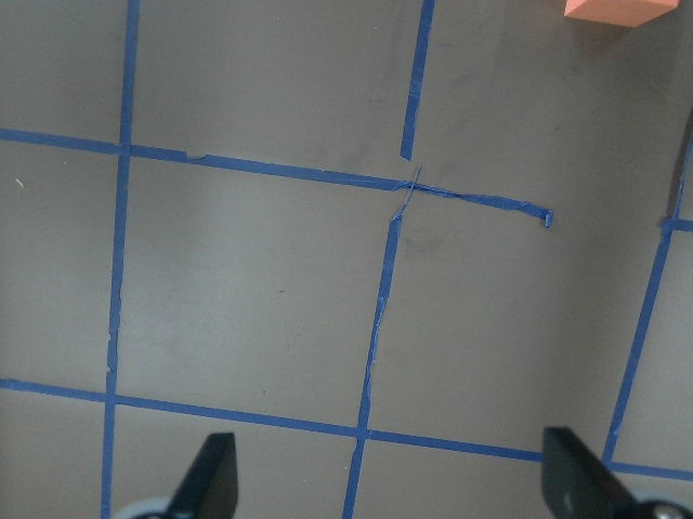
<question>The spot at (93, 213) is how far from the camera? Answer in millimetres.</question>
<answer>451 millimetres.</answer>
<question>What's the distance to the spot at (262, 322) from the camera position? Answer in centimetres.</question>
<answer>46.6 centimetres.</answer>
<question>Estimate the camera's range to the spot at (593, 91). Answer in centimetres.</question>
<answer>41.9 centimetres.</answer>
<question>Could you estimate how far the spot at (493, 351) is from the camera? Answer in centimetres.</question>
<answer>46.5 centimetres.</answer>
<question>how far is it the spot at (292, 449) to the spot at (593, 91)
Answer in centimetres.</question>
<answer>42.2 centimetres.</answer>
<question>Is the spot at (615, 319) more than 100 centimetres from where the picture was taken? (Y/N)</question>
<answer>N.</answer>
